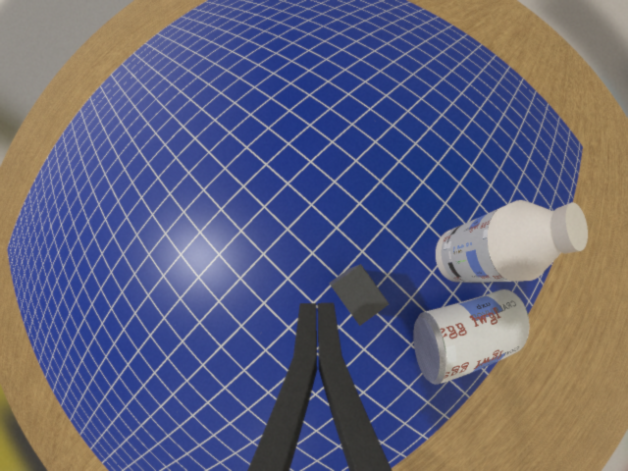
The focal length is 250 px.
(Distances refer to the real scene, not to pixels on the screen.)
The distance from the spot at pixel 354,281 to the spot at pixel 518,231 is 12 cm.
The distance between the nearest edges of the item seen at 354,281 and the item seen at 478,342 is 5 cm.
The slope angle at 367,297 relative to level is 0 deg.
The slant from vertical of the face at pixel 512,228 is 29 deg.
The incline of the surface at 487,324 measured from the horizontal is 29 deg.
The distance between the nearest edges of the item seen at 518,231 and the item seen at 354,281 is 9 cm.
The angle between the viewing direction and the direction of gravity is 10 deg.
